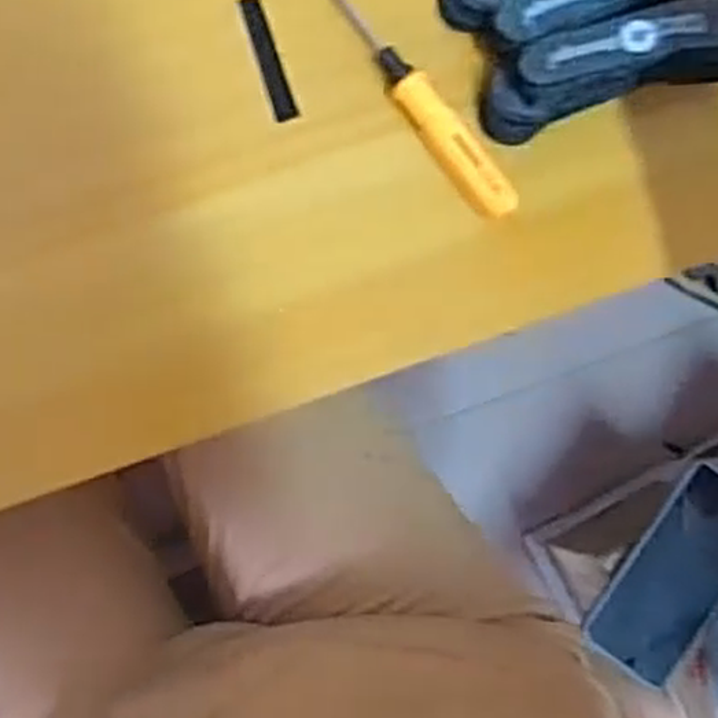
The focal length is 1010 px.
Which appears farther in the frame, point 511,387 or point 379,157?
point 511,387

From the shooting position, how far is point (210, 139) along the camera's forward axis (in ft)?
1.407

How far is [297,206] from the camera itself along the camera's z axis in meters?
0.434

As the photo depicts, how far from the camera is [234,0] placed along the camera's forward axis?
430 mm

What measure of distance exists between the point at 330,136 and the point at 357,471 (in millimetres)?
156

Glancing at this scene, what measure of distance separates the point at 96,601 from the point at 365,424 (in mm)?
166

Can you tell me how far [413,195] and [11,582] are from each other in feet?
0.888

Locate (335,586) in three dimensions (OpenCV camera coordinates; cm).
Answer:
(-1.2, 11.3, 49.5)

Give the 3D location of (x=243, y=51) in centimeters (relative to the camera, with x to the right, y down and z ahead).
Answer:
(-4.9, -12.8, 42.9)

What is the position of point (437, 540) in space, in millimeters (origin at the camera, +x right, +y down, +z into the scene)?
(37, 89, 495)

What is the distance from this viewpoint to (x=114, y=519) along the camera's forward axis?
1.678 ft

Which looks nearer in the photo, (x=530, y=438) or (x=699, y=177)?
(x=699, y=177)

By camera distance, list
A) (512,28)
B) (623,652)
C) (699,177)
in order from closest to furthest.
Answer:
(512,28)
(699,177)
(623,652)

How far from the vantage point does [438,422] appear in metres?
1.019

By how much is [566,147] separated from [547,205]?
0.026m

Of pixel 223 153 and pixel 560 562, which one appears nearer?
pixel 223 153

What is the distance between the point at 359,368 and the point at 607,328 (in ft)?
2.053

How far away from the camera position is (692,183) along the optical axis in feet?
1.562

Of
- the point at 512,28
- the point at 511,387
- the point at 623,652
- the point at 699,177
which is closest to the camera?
the point at 512,28

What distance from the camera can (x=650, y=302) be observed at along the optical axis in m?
1.015

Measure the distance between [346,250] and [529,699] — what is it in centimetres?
19.5

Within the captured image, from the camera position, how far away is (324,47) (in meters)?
0.434

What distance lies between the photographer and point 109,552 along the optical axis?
0.507 meters
